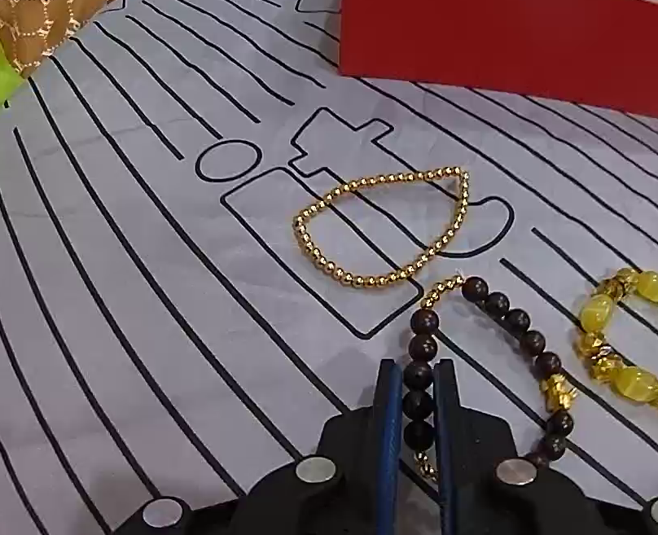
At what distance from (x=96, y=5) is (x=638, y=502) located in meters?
0.428

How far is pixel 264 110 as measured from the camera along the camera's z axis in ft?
0.690

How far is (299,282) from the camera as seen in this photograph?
158 mm

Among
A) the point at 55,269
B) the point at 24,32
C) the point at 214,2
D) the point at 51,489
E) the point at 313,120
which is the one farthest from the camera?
the point at 24,32

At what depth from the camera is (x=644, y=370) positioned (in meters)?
0.135

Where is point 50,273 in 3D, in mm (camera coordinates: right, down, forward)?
(-101, 3, 160)

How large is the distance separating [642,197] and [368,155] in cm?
11.6

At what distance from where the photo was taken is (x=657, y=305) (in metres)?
0.149

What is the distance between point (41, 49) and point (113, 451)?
324 mm

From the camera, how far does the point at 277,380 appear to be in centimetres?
13.9

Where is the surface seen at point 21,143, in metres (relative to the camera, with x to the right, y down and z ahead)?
(-0.150, -0.055, 0.202)

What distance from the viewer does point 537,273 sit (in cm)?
15.8

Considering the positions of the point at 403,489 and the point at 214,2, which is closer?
the point at 403,489

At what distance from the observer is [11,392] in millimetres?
134

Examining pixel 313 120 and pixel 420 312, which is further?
pixel 313 120

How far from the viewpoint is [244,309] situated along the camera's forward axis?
152 mm

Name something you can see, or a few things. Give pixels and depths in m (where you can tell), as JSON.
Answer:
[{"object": "red box", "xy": [546, 41], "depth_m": 0.194}, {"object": "dark bead bracelet", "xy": [520, 321]}]

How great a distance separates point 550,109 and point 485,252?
99mm
